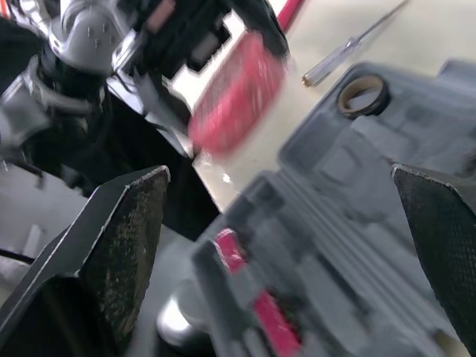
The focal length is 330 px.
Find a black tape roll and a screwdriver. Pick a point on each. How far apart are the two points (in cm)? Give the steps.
Black tape roll: pixel (371, 82), depth ≈ 26.2 cm
Screwdriver: pixel (318, 73), depth ≈ 32.5 cm
Difference in the image plane ≈ 3.7 cm
Depth difference = 32.5 − 26.2 = 6.3 cm
Distance = √(difference in the image plane² + depth difference²) = √(3.7² + 6.3²) = 7.3 cm
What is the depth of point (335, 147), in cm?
27.2
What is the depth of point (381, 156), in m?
0.237
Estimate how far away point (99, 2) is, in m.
0.192
